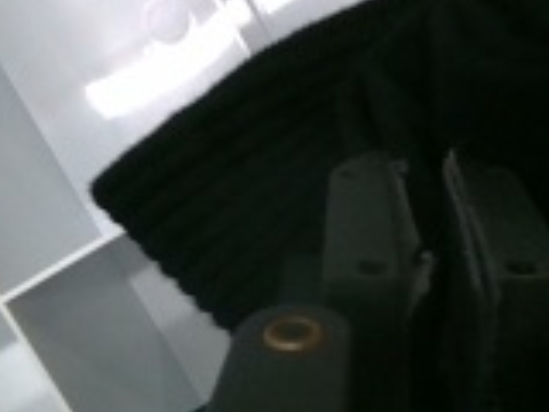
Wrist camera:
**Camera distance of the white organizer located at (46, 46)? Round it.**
roughly 19 centimeters

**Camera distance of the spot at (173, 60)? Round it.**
roughly 19 centimeters

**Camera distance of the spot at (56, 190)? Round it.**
roughly 19 centimeters

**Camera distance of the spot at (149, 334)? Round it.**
roughly 20 centimeters

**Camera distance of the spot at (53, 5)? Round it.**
roughly 19 centimeters

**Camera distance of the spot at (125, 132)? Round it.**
roughly 19 centimeters

